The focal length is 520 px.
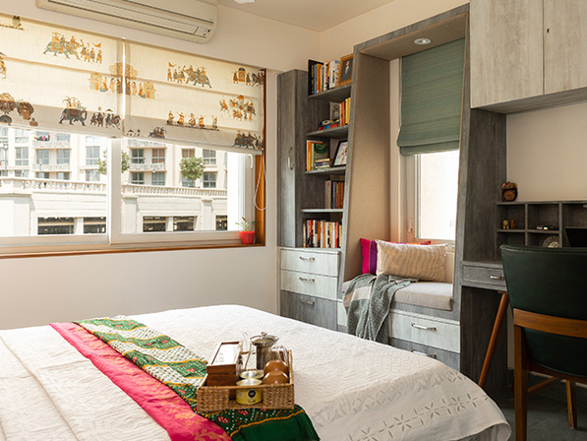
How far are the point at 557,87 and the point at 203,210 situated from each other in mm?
2800

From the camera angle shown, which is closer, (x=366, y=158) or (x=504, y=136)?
(x=504, y=136)

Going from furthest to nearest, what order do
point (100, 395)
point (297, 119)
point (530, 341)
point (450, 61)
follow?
point (297, 119)
point (450, 61)
point (530, 341)
point (100, 395)

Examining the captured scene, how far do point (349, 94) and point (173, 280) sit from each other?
6.68 ft

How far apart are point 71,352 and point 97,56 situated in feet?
7.79

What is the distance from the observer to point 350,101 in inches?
153

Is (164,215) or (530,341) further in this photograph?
(164,215)

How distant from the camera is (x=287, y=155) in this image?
4.41 m

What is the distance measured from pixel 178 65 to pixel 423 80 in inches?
73.9

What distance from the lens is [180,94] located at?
4.03 metres

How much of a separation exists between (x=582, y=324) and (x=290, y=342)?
3.88ft

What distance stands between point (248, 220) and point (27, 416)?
10.1ft

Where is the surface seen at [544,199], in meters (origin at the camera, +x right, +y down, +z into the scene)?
(1.55, -0.13, 3.08)

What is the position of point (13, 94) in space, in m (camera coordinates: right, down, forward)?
(-1.76, -0.80, 3.39)

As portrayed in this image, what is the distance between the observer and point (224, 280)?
13.9 ft

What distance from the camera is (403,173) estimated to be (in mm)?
4020

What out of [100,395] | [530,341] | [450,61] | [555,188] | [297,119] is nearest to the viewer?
[100,395]

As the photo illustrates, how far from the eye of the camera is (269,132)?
449 centimetres

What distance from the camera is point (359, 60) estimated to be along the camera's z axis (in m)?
3.87

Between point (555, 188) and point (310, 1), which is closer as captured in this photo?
point (555, 188)

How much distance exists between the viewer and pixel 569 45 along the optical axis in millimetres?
2536

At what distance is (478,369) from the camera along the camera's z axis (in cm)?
307

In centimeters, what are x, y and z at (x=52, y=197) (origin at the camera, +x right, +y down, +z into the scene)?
(-164, -16, 369)
